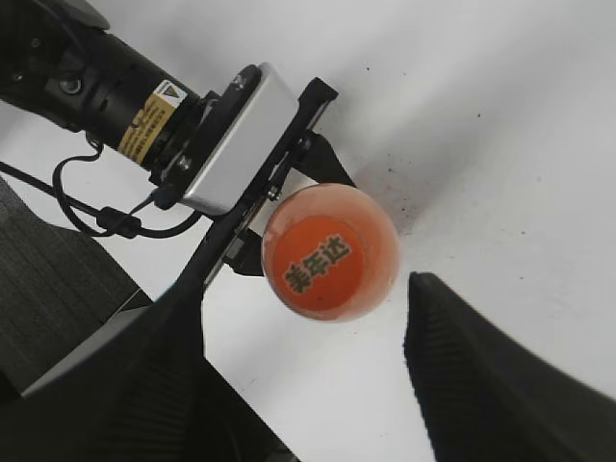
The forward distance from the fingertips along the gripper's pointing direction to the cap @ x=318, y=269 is 3 centimetres.
